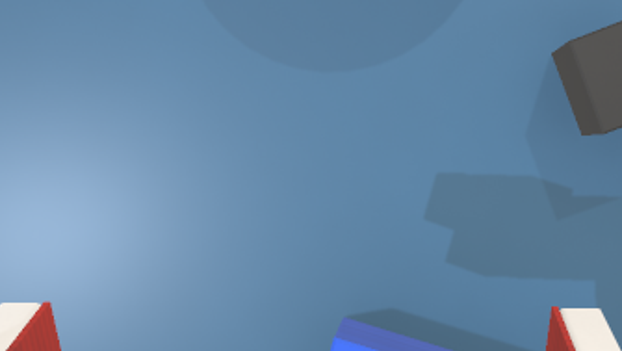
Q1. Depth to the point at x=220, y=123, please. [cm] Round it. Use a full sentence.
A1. The camera is separated from the point at x=220, y=123 by 20 cm.

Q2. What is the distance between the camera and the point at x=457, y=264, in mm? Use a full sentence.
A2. The distance between the lens and the point at x=457, y=264 is 190 mm.

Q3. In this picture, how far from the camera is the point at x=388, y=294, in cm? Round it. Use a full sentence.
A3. From where the picture was taken, the point at x=388, y=294 is about 19 cm away.

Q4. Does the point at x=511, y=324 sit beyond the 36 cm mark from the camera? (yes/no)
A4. No

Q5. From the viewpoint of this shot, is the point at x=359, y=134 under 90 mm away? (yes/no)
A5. No

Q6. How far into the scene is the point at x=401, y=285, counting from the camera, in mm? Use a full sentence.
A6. From the lens, the point at x=401, y=285 is about 193 mm away.

